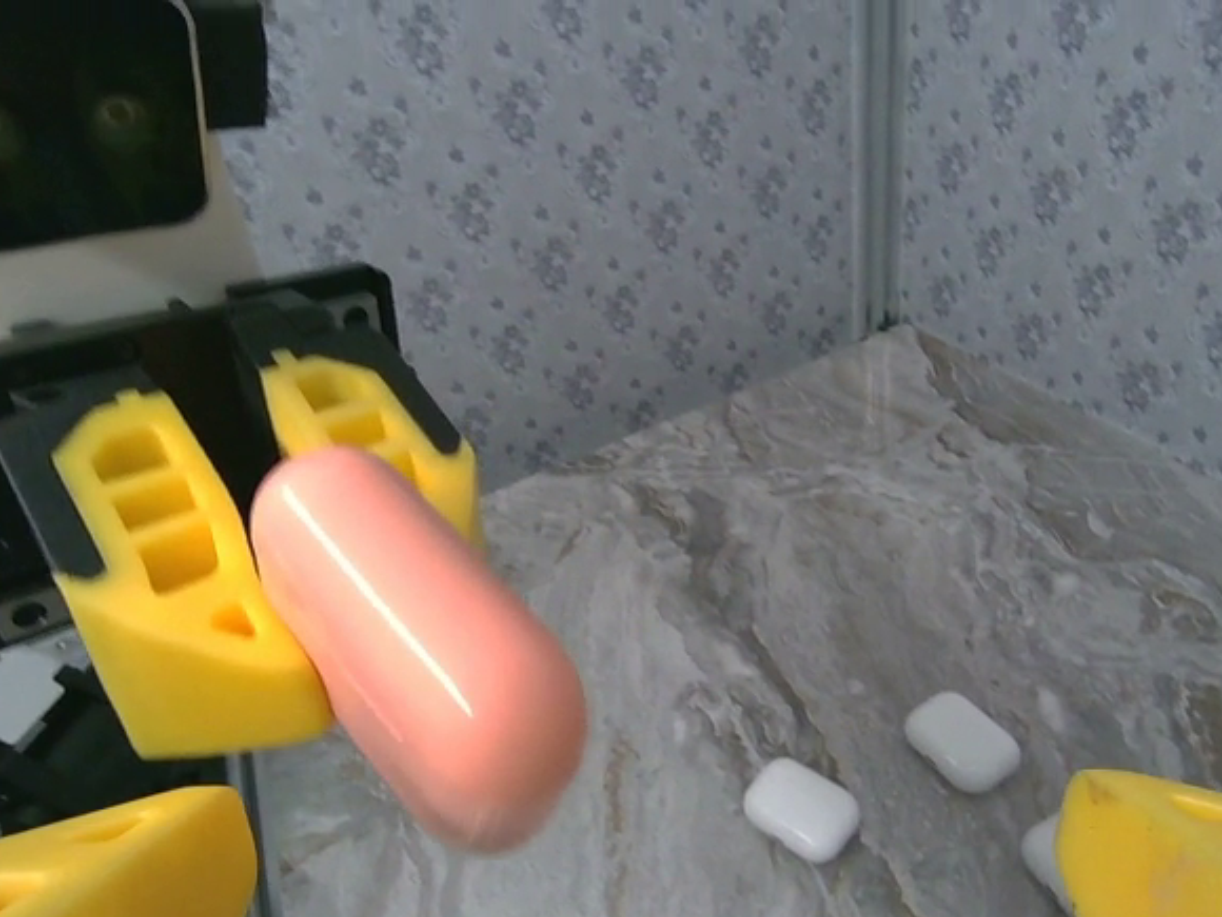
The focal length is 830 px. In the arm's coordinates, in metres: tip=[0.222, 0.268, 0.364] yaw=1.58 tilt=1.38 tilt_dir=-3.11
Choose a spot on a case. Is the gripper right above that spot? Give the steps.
Case: at (422, 644)
Going straight down, the gripper lands: below the image
Offset right in the image ≈ -0.025 m
Offset up in the image ≈ 0.015 m
Image right, in the arm's axes = (cos(yaw), sin(yaw)) = (cos(1.58), sin(1.58)) = (-0.009, 1.000)
Image up, in the arm's axes = (-sin(yaw), cos(yaw)) = (-1.000, -0.009)
Move = offset right × image right + offset up × image up = -0.025 × (-0.009, 1.000) + 0.015 × (-1.000, -0.009) = (-0.015, -0.025) m
Target = tip + move = (0.222, 0.268) + (-0.015, -0.025) = (0.207, 0.243) m
Length of the move = √((-0.015)² + (-0.025)²) = 0.029 m
Lined up (within 0.02 m)? 0.029 ≥ 0.02, so no
